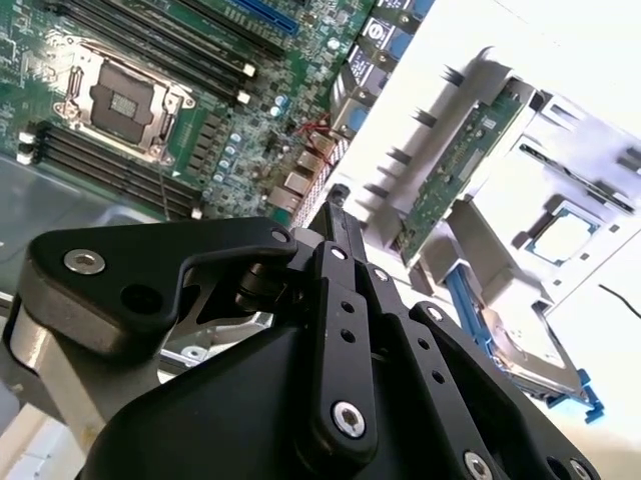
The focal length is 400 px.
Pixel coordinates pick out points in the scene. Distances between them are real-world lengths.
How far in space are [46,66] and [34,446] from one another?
3.903 ft

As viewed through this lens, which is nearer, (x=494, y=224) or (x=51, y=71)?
(x=51, y=71)

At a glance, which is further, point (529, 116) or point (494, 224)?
point (494, 224)

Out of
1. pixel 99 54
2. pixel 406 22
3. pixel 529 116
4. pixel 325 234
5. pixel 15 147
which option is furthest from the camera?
pixel 15 147

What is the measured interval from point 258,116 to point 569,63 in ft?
0.85

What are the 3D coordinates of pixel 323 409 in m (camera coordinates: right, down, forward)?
(0.001, 0.026, 0.061)

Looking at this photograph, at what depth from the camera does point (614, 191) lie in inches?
13.91

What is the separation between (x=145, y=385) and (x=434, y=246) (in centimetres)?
37.2

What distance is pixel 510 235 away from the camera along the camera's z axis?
400mm

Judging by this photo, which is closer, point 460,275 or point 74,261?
point 74,261

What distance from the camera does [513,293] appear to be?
0.27 meters

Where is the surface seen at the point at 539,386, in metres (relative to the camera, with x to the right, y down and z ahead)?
(0.169, 0.113, 0.302)

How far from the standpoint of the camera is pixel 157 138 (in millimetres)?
333

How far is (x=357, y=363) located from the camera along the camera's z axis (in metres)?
0.07

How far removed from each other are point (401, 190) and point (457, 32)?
0.14 m

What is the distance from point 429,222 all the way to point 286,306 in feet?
0.77

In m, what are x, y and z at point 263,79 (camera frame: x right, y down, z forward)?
(-0.044, -0.125, 0.309)

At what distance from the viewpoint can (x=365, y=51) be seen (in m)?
0.24

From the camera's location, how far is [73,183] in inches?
13.97

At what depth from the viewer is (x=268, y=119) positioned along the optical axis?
0.33 meters

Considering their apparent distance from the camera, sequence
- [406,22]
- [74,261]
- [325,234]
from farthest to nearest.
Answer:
[406,22], [325,234], [74,261]

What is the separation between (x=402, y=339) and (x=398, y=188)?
11.88 inches

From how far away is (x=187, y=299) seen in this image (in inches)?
3.62
